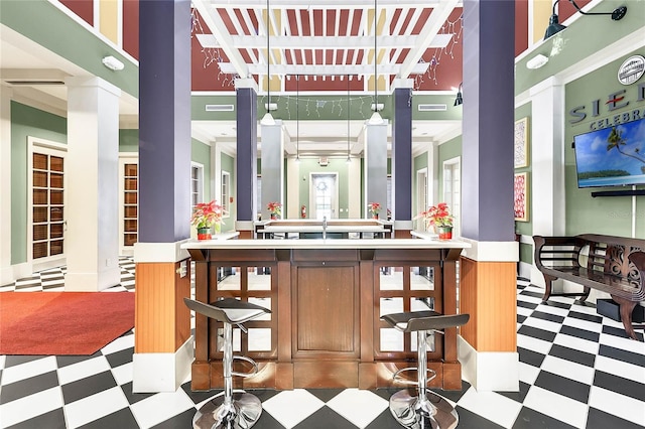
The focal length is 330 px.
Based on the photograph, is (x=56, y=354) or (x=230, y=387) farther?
(x=56, y=354)

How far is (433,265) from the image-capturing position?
2.59 meters

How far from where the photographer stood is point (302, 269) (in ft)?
8.46

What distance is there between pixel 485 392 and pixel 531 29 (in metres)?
5.70

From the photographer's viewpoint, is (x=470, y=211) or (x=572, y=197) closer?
(x=470, y=211)

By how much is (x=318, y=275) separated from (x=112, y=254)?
4533mm

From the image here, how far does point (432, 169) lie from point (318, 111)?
15.1 feet

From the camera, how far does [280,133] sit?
768 cm

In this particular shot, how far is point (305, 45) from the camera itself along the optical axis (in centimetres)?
507

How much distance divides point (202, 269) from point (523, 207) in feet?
18.5

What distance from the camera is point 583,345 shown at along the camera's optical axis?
3213mm

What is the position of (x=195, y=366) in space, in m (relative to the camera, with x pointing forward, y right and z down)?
(2.51, -0.97, 1.15)

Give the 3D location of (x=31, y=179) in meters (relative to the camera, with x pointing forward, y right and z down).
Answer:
(6.10, -5.36, -0.64)

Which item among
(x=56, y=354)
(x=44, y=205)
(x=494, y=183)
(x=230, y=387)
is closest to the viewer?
(x=230, y=387)

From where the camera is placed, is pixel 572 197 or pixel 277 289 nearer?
pixel 277 289

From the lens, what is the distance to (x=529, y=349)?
123 inches

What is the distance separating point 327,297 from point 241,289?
2.19 ft

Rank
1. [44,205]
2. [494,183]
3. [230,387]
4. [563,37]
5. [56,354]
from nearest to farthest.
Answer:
[230,387] < [494,183] < [56,354] < [563,37] < [44,205]

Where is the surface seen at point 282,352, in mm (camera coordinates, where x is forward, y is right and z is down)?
(2535, -305, 1061)

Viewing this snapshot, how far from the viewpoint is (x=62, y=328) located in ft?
12.0

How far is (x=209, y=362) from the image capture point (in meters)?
2.55

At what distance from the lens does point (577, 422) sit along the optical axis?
82.2 inches

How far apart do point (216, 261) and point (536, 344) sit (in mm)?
3135
